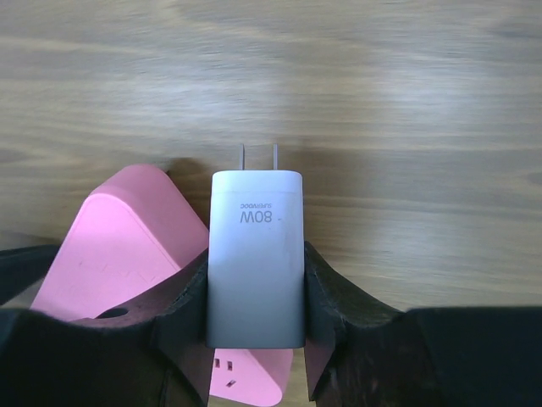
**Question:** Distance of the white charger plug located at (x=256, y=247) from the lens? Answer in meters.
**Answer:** 0.103m.

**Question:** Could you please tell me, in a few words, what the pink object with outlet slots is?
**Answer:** A pink power strip.

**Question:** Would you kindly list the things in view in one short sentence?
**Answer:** A white charger plug, a pink power strip and dark gripper fingers are in view over a wood-grain surface.

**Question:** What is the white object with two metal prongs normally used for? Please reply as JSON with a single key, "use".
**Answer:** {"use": "charging electronic devices from a wall outlet"}

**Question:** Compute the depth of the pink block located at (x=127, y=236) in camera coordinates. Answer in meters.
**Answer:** 0.131m.

